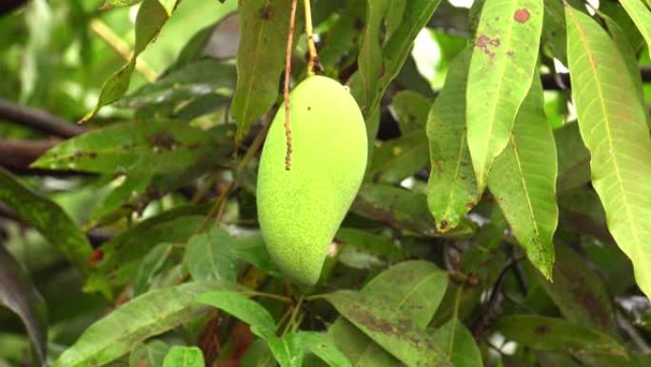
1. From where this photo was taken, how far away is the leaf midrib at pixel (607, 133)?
about 1159 millimeters
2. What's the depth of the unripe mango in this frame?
about 1099 millimeters
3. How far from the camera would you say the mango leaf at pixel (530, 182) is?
about 1180 millimeters
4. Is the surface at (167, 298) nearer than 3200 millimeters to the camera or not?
yes
